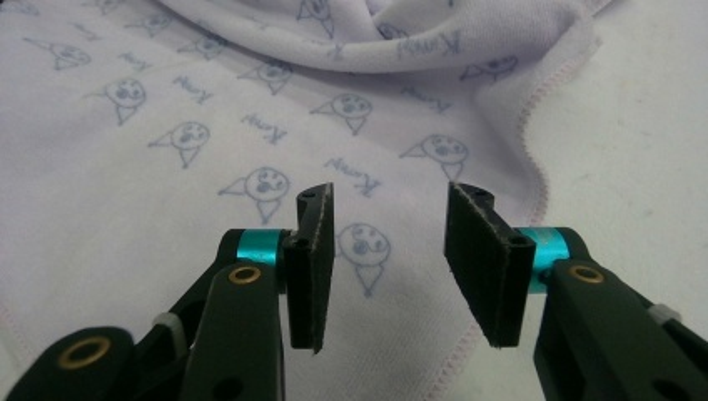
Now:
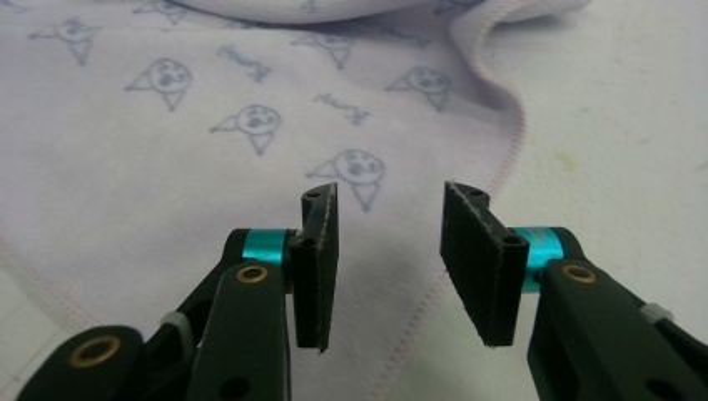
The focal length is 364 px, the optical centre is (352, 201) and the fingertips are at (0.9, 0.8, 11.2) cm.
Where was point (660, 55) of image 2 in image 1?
[662, 116]
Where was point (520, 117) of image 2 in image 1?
[544, 191]
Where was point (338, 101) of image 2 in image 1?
[349, 166]
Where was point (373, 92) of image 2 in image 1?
[386, 158]
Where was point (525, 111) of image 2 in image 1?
[549, 184]
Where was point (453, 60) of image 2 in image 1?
[475, 129]
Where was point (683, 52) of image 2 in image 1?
[687, 113]
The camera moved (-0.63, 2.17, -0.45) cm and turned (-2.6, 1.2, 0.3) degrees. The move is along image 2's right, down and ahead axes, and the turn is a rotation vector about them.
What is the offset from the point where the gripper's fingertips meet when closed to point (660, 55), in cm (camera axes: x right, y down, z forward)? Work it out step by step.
Same point in image 1: (662, 116)
Lens distortion: small
Without the rotation = (662, 116) rotated by (2.6, -1.2, -0.3) degrees = (652, 98)
Parallax in y = 98 - 55 = 43 px
Pixels from centre = 98 - 201 = -103 px
Depth = (focal length * move down - pixels from centre * move ahead) / parallax = (364 * 2.17 - (-103) * (-0.45)) / 43 = (789.88 - 46.35) / 43 = 743.53 / 43 = 17.3 cm
Right of the camera ≈ 14.8 cm
Down from the camera ≈ -7.0 cm
From the fingertips = (right, down, depth) - fingertips = (14.8, -7.0, 17.3) - (0.9, 0.8, 11.2) = (13.9, -7.8, 6.1) cm
If I closed now, would that point be between the fingertips? no
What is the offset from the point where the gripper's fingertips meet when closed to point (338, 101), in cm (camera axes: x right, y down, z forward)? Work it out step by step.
Same point in image 1: (349, 166)
Lens distortion: small
Without the rotation = (349, 166) rotated by (2.6, -1.2, -0.3) degrees = (341, 149)
Parallax in y = 149 - 101 = 48 px
Pixels from centre = 149 - 201 = -52 px
Depth = (focal length * move down - pixels from centre * move ahead) / parallax = (364 * 2.17 - (-52) * (-0.45)) / 48 = (789.88 - 23.4) / 48 = 766.48 / 48 = 16.0 cm
Right of the camera = (x - centre x) * depth / focal length = (338 - 352) * 16.0 / 364 = -0.6 cm
Down from the camera = (y - centre y) * depth / focal length = (101 - 201) * 16.0 / 364 = -4.4 cm
From the fingertips = (right, down, depth) - fingertips = (-0.6, -4.4, 16.0) - (0.9, 0.8, 11.2) = (-1.5, -5.2, 4.8) cm
If I closed now, would that point be between the fingertips? no
